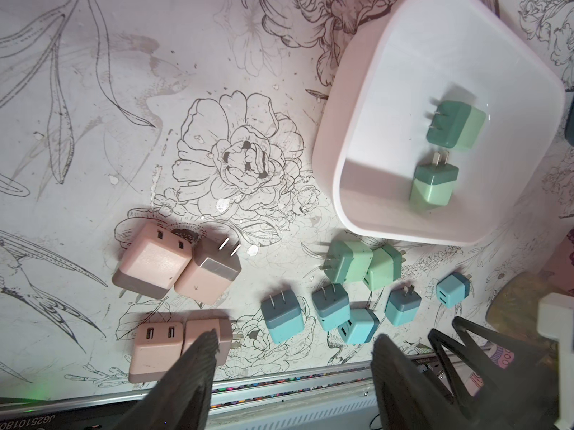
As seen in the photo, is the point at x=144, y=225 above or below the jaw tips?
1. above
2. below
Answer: 1. above
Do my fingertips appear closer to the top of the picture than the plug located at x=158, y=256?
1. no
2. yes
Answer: 1. no
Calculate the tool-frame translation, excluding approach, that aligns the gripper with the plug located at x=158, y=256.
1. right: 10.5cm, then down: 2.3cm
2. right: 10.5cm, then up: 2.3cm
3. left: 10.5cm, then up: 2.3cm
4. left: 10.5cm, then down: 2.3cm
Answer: 4. left: 10.5cm, then down: 2.3cm
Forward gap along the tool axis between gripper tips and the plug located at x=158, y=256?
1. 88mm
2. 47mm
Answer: 1. 88mm
